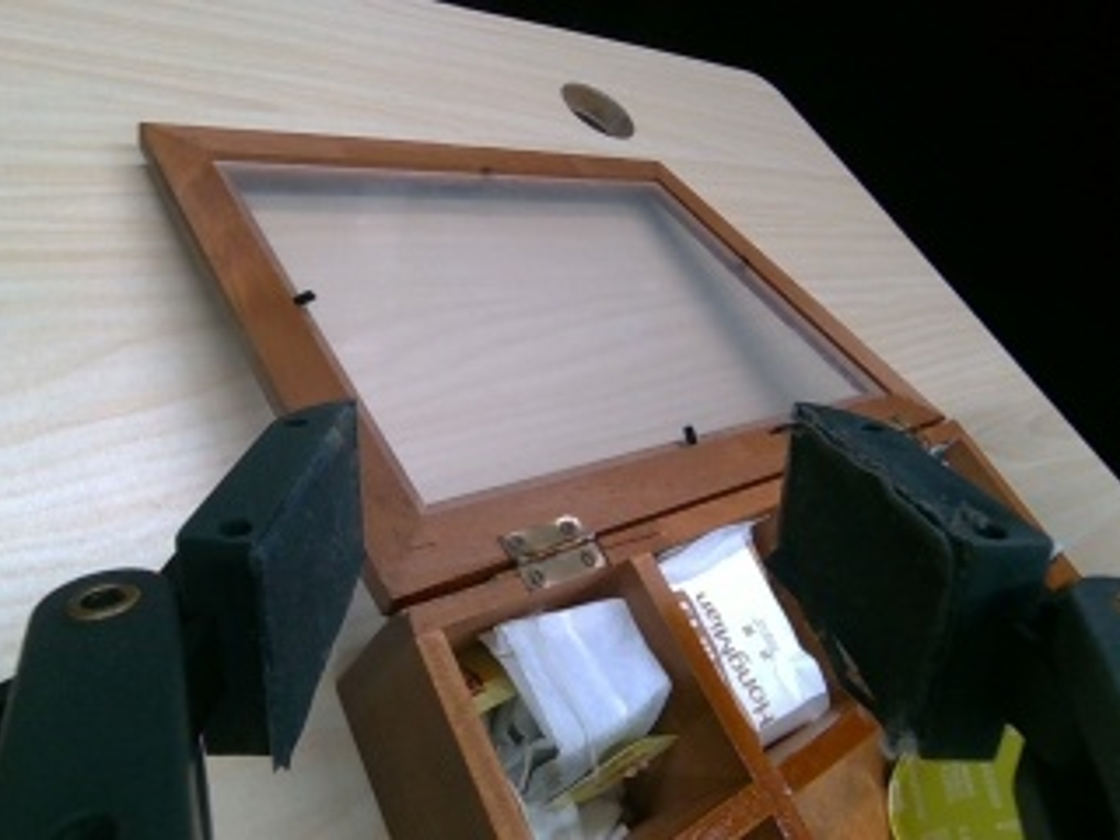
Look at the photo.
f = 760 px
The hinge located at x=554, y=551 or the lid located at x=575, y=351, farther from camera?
the lid
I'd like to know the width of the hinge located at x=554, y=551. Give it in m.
~0.015 meters
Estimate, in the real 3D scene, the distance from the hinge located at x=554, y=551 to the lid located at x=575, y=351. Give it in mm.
~141 millimeters
